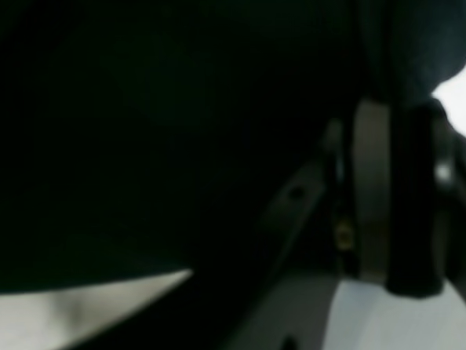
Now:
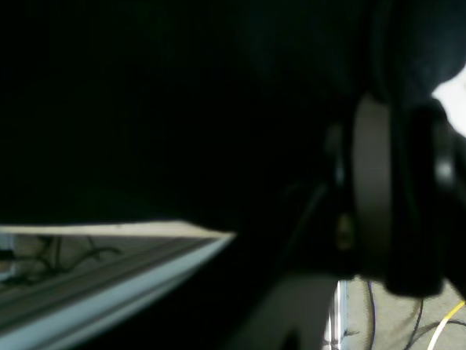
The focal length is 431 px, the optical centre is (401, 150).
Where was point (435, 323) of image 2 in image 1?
out of view
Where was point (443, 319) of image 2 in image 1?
out of view
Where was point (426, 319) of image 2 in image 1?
out of view
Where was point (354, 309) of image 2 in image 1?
out of view
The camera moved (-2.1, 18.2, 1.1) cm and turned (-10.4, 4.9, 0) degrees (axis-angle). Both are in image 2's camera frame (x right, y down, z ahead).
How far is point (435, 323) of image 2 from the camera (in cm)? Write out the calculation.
Match in image 1: out of view, so can't triangulate
Estimated depth ≈ 91.9 cm
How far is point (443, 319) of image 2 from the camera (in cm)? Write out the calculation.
Match in image 1: out of view, so can't triangulate
Estimated depth ≈ 91.6 cm
